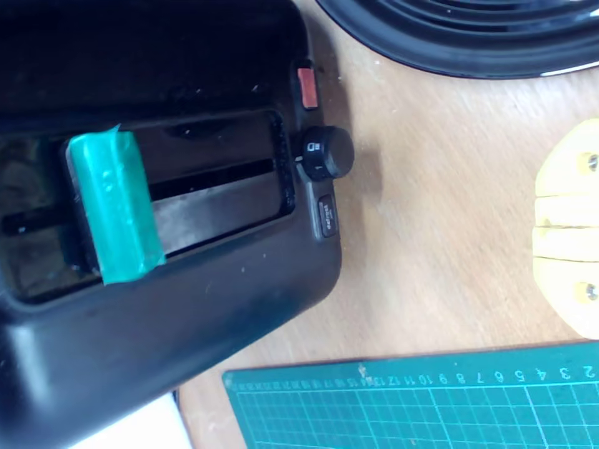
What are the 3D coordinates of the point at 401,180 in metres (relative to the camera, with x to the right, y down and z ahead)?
(0.077, -0.033, 0.350)

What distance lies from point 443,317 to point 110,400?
9.56 inches

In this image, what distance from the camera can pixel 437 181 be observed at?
1.085ft

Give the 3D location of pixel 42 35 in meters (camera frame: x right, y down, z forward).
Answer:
(-0.115, -0.085, 0.203)

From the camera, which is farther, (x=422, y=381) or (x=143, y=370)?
(x=422, y=381)

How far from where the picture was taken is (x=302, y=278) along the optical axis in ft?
1.079

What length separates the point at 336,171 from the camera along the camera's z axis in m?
0.320

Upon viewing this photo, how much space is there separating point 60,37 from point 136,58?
0.121 ft

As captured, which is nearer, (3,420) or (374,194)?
(3,420)

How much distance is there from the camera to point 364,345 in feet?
1.364

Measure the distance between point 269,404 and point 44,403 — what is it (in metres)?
0.366

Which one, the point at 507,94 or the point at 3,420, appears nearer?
the point at 3,420

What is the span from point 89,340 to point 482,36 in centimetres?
27.3

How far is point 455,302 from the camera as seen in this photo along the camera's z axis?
345mm

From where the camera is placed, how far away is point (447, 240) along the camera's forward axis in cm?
33.7

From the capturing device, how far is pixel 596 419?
29.7 cm

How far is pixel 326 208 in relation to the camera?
341mm

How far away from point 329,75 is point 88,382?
27.8 cm

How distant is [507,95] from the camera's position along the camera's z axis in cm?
28.8

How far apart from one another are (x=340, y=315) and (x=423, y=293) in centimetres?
9.2

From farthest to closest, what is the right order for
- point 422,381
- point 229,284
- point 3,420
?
1. point 422,381
2. point 229,284
3. point 3,420

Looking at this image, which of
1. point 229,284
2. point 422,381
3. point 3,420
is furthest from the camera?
point 422,381

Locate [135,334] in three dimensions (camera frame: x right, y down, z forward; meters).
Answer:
(-0.084, 0.056, 0.228)
